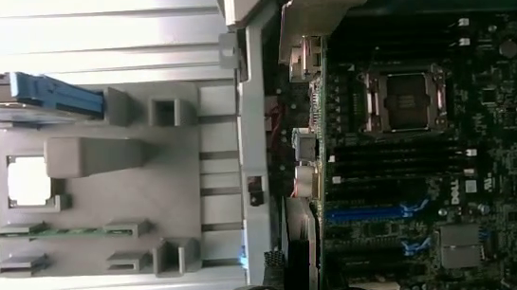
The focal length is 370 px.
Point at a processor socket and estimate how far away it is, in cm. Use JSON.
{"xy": [405, 95], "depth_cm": 39.7}
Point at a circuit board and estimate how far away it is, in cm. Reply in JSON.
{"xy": [426, 170], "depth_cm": 39.8}
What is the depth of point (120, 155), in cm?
35.4
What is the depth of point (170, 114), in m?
0.38
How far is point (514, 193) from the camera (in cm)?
40.4
